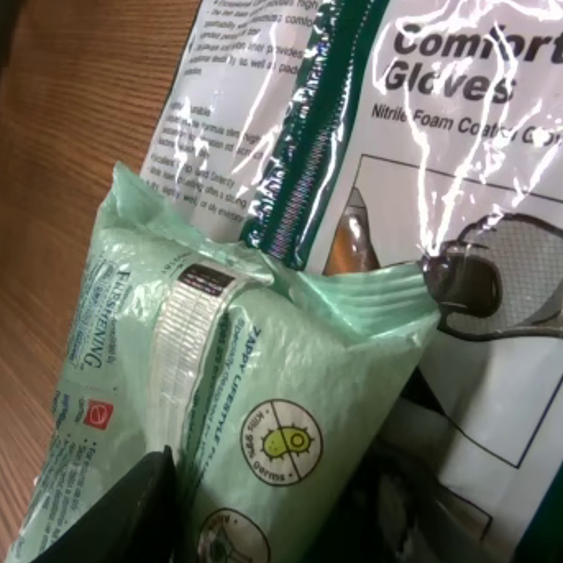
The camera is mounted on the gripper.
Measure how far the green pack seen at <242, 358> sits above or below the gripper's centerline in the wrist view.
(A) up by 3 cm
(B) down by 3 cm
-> (A) up by 3 cm
